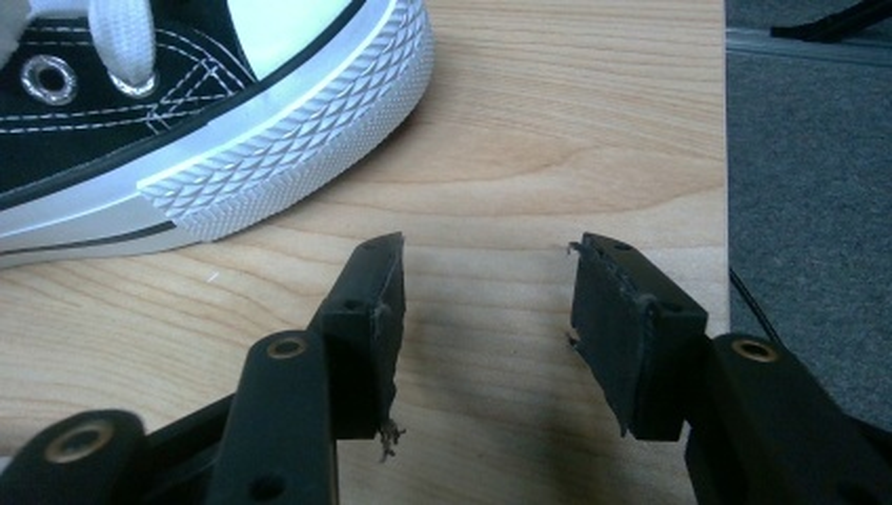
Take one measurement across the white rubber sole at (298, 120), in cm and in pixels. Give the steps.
Actual size ≈ 12.2 cm
Opposite edges: (61, 258), (431, 44)
Apparent size = √((431 − 61)² + (258 − 44)²) = 427 px
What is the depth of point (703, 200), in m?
0.125
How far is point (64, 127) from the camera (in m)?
0.102
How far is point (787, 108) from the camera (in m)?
0.936
